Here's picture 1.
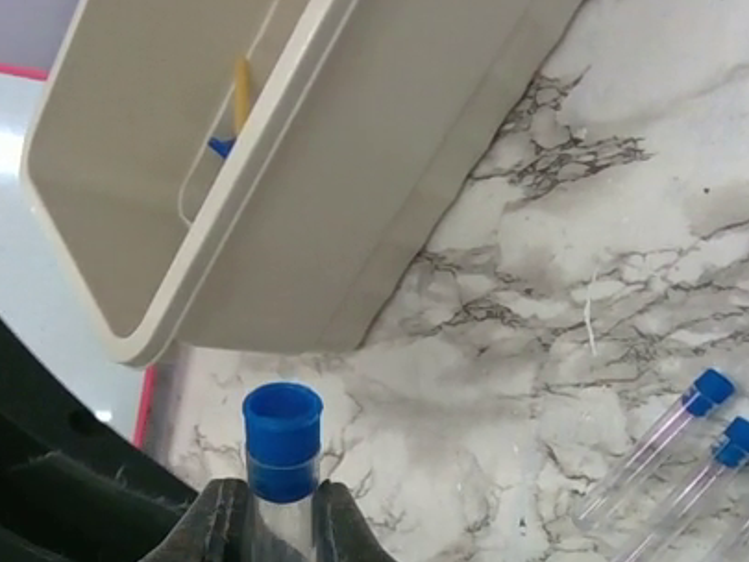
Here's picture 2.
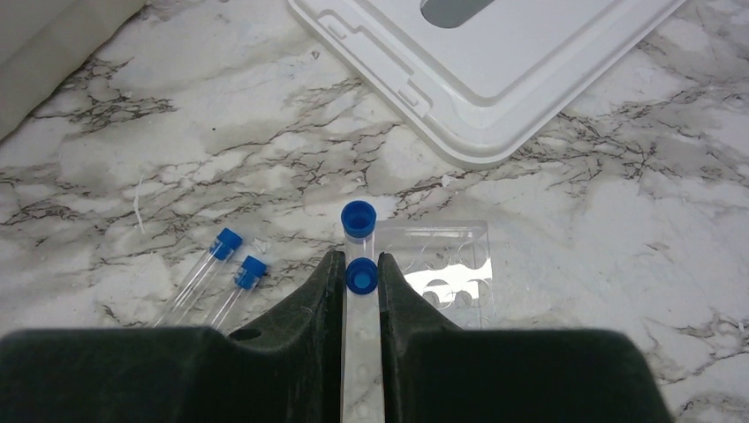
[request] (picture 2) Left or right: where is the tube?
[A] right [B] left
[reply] B
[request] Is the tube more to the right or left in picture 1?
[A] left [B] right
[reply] B
